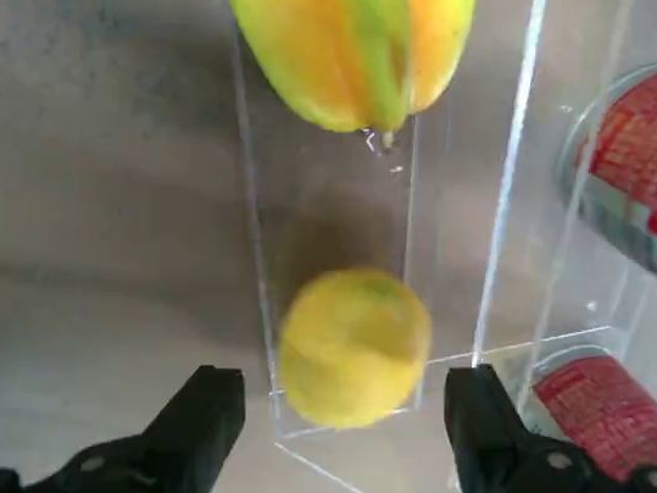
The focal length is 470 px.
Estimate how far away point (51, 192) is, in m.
0.176
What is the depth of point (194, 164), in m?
0.186
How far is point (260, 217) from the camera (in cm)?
20.6
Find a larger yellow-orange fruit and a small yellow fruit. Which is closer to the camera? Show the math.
Larger yellow-orange fruit: at (351, 15), depth ≈ 11.8 cm
Small yellow fruit: at (352, 348), depth ≈ 18.1 cm
Compare the depths: 11.8 < 18.1
Closer to the camera: larger yellow-orange fruit
